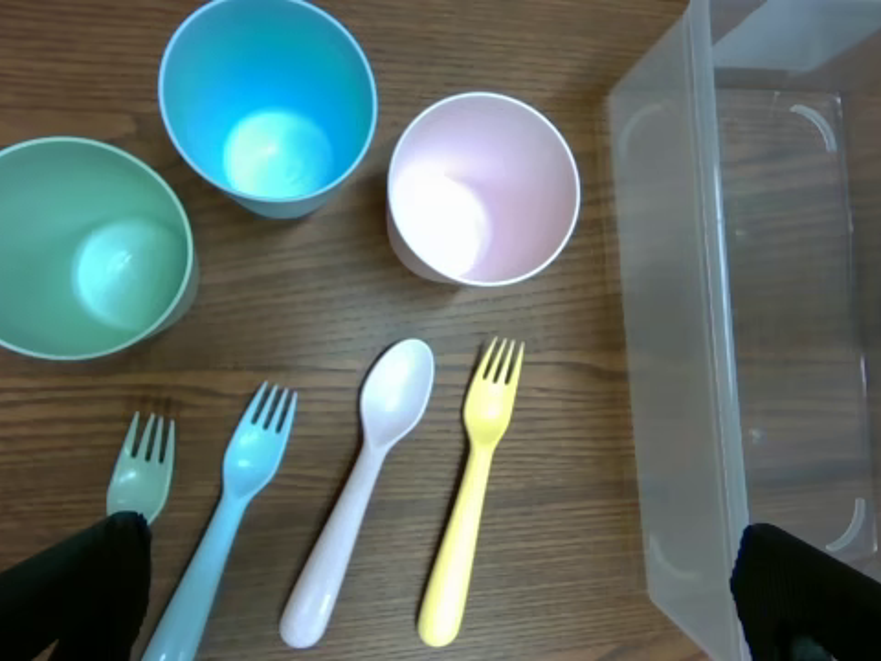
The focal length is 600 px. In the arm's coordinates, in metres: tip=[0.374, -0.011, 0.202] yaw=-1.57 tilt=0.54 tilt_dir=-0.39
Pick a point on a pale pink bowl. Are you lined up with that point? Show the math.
Pale pink bowl: pixel (483, 177)
Where the gripper would land: (350, 413)
Gap right in the image ≈ 0.060 m
Gap up in the image ≈ 0.116 m
Image right, in the arm's axes = (cos(yaw), sin(yaw)) = (cos(-1.57), sin(-1.57)) = (0.001, -1.000)
Image up, in the arm's axes = (-sin(yaw), cos(yaw)) = (1.000, 0.001)
Move = gap right * image right + gap up * image up = 0.060 * (0.001, -1.000) + 0.116 * (1.000, 0.001) = (0.116, -0.060) m
Target = tip + move = (0.374, -0.011) + (0.116, -0.060) = (0.490, -0.071) m
Length of the move = sqrt(0.116^2 + (-0.060)^2) = 0.131 m
Lined up (within 0.02 m)? 0.131 >= 0.02, so no
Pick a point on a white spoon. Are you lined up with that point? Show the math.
White spoon: pixel (397, 388)
Where the gripper would land: (350, 413)
Gap right in the image ≈ 0.022 m
Gap up in the image ≈ 0.013 m
Image right, in the arm's axes = (cos(yaw), sin(yaw)) = (cos(-1.57), sin(-1.57)) = (0.001, -1.000)
Image up, in the arm's axes = (-sin(yaw), cos(yaw)) = (1.000, 0.001)
Move = gap right * image right + gap up * image up = 0.022 * (0.001, -1.000) + 0.013 * (1.000, 0.001) = (0.013, -0.022) m
Target = tip + move = (0.374, -0.011) + (0.013, -0.022) = (0.387, -0.033) m
Length of the move = sqrt(0.013^2 + (-0.022)^2) = 0.026 m
Lined up (within 0.02 m)? 0.026 >= 0.02, so no
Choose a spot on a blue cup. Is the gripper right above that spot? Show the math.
Blue cup: pixel (267, 81)
Where the gripper would land: (350, 413)
Gap right in the image ≈ -0.042 m
Gap up in the image ≈ 0.151 m
Image right, in the arm's axes = (cos(yaw), sin(yaw)) = (cos(-1.57), sin(-1.57)) = (0.001, -1.000)
Image up, in the arm's axes = (-sin(yaw), cos(yaw)) = (1.000, 0.001)
Move = gap right * image right + gap up * image up = -0.042 * (0.001, -1.000) + 0.151 * (1.000, 0.001) = (0.151, 0.042) m
Target = tip + move = (0.374, -0.011) + (0.151, 0.042) = (0.525, 0.031) m
Length of the move = sqrt(0.151^2 + 0.042^2) = 0.157 m
Lined up (within 0.02 m)? 0.157 >= 0.02, so no
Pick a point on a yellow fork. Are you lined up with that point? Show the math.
Yellow fork: pixel (500, 369)
Where the gripper would land: (350, 413)
Gap right in the image ≈ 0.078 m
Gap up in the image ≈ 0.022 m
Image right, in the arm's axes = (cos(yaw), sin(yaw)) = (cos(-1.57), sin(-1.57)) = (0.001, -1.000)
Image up, in the arm's axes = (-sin(yaw), cos(yaw)) = (1.000, 0.001)
Move = gap right * image right + gap up * image up = 0.078 * (0.001, -1.000) + 0.022 * (1.000, 0.001) = (0.022, -0.078) m
Target = tip + move = (0.374, -0.011) + (0.022, -0.078) = (0.396, -0.089) m
Length of the move = sqrt(0.022^2 + (-0.078)^2) = 0.081 m
Lined up (within 0.02 m)? 0.081 >= 0.02, so no
